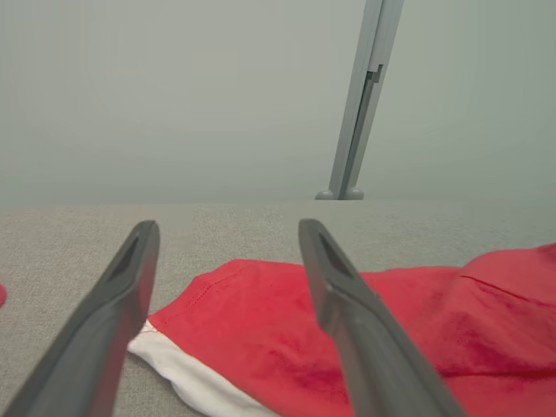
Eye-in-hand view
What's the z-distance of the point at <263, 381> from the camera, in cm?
Close to 20.0 cm.
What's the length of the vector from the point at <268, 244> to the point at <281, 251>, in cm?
1.7 cm or so.
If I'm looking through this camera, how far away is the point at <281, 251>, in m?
It's about 0.347 m away.
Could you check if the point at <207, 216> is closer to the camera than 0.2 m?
No.
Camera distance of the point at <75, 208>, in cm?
Close to 39.1 cm.
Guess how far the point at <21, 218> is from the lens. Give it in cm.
Roughly 36.2 cm from the viewpoint.
